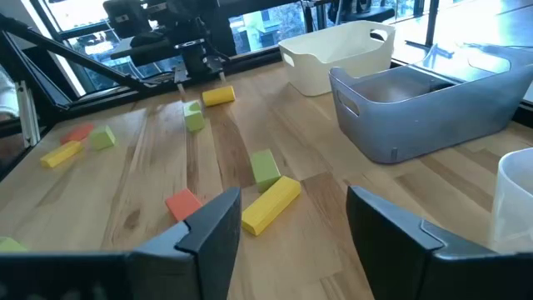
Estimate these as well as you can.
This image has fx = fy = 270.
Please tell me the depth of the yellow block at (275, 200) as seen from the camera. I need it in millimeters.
280 millimeters
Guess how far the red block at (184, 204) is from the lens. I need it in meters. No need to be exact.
0.30 meters
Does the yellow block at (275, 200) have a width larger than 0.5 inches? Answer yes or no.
yes
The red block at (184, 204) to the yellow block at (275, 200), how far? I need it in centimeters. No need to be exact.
10 centimeters
